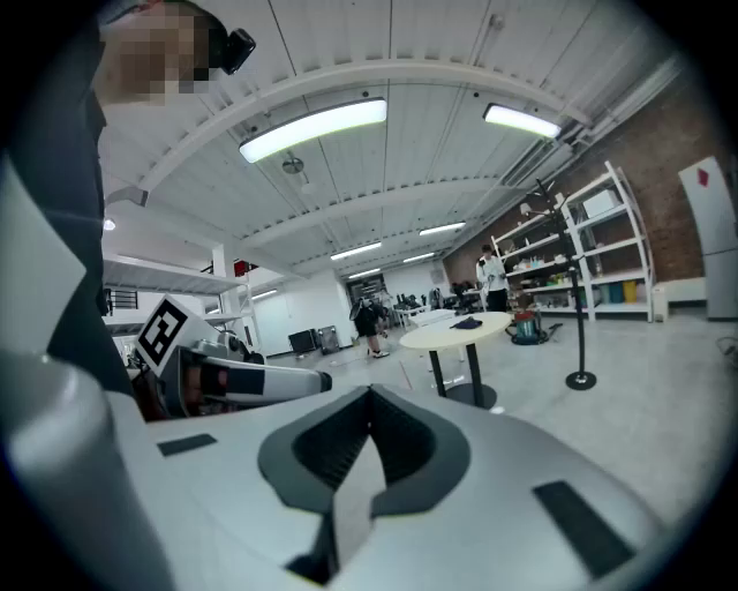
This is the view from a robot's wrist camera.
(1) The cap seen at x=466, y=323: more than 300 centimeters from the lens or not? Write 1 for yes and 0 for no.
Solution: 0
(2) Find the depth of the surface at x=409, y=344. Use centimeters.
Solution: Approximately 134.5 centimeters.
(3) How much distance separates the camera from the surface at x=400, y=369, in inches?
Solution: Roughly 109.9 inches from the viewpoint.
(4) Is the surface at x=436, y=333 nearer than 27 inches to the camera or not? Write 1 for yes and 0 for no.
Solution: 0
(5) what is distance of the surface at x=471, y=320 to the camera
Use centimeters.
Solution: Somewhere near 125.6 centimeters.
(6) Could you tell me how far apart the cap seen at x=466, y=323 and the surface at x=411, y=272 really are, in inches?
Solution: It comes to 182.0 inches.
